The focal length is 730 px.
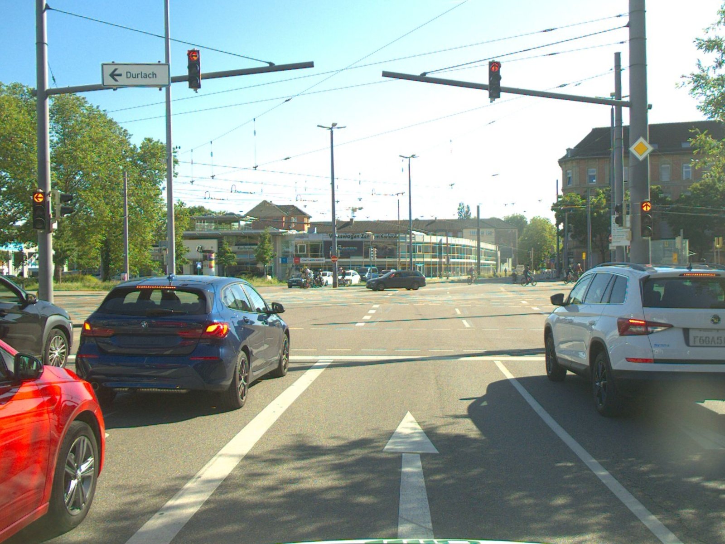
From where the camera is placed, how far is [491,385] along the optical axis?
33.8 ft

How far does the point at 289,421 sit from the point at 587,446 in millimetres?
2998

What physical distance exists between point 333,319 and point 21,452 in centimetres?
2097

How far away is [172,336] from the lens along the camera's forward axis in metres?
7.82

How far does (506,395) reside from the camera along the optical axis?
370 inches

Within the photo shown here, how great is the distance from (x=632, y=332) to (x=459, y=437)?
2188 mm

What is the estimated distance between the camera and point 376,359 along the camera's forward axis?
43.3 ft

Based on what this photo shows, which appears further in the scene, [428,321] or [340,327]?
[428,321]

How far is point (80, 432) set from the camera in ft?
14.5

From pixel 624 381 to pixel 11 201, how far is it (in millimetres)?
81250

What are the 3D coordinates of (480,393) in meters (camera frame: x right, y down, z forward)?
(1.54, 1.51, 9.47)

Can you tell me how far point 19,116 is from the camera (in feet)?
218

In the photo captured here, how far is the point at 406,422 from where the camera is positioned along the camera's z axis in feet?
25.2

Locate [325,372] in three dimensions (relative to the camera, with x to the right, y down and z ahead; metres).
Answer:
(-0.58, 1.50, 11.48)

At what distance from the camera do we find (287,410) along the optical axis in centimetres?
829

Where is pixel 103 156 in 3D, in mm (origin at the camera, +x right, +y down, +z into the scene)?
(-26404, -11229, 75491)

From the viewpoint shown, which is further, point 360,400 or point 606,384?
point 360,400

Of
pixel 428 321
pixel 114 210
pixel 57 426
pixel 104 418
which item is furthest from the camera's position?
pixel 114 210

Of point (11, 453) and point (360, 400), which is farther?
point (360, 400)

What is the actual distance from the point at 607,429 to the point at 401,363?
5692 mm

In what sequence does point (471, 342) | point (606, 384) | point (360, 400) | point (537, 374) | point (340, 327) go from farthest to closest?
1. point (340, 327)
2. point (471, 342)
3. point (537, 374)
4. point (360, 400)
5. point (606, 384)

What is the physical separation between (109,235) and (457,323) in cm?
6524

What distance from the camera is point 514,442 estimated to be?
6.83 metres
